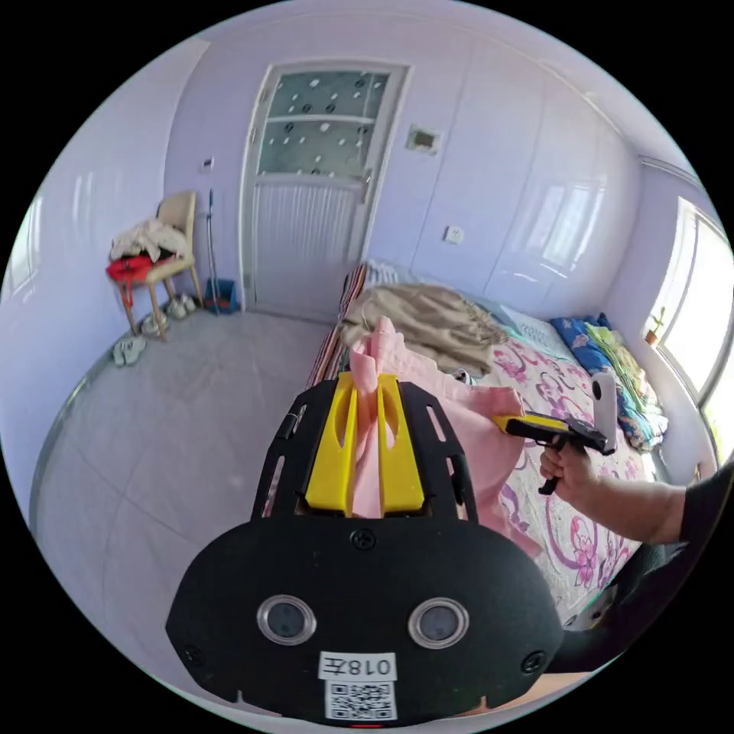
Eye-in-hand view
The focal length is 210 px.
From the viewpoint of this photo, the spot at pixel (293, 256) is 134 centimetres away.
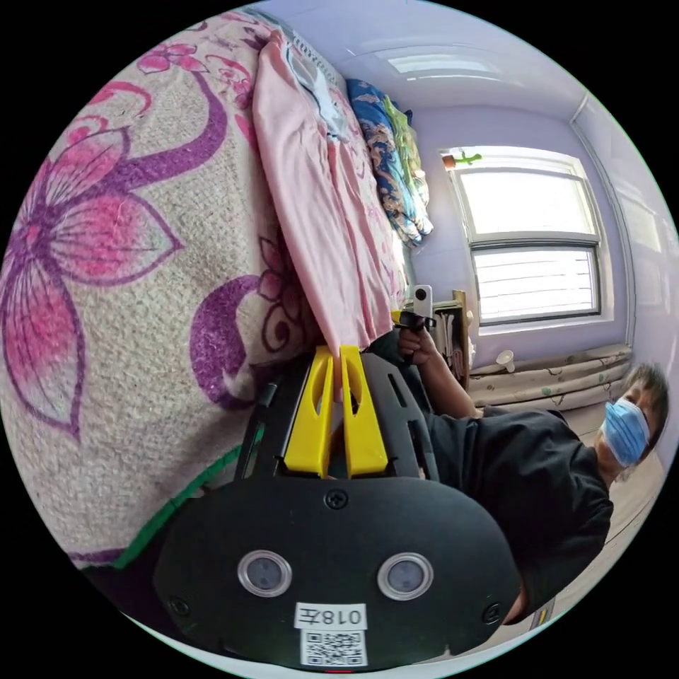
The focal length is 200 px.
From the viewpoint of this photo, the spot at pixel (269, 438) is 7 centimetres away.
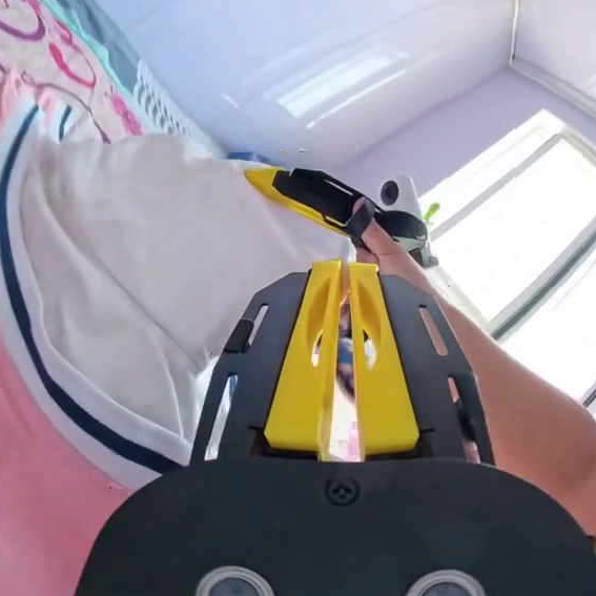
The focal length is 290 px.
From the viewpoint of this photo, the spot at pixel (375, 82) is 124 centimetres away.
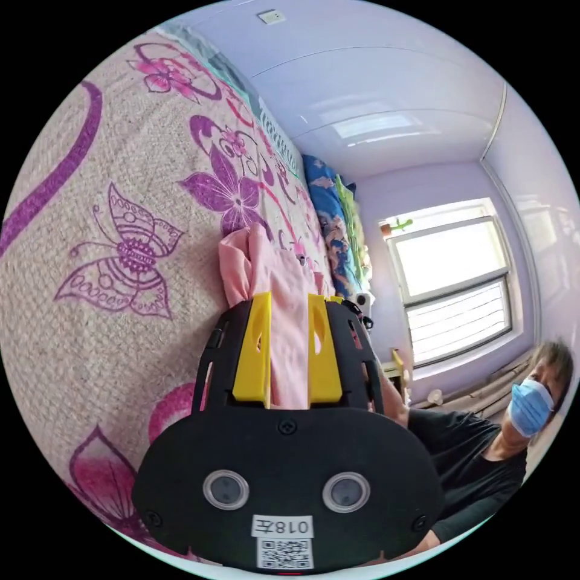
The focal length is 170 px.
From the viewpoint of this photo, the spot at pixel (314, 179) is 98 centimetres away.
